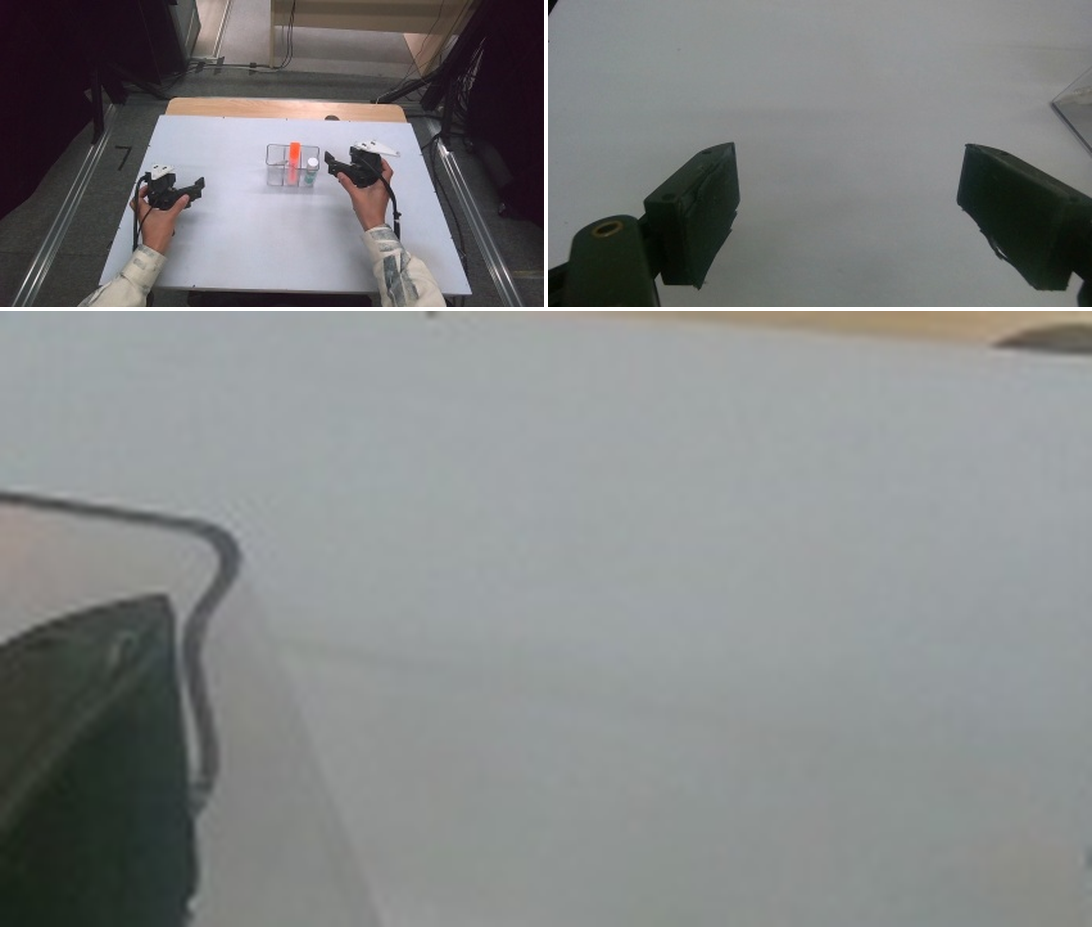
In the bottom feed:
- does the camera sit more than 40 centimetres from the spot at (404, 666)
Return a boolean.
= False
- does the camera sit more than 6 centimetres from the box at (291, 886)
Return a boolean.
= True
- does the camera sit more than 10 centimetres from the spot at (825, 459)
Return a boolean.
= True
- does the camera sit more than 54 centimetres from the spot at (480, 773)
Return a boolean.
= False
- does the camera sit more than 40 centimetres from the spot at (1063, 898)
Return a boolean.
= False
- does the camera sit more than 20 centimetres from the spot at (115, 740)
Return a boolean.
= False
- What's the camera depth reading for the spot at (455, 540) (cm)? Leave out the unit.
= 27.9
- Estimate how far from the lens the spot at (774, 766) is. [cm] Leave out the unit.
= 23.0
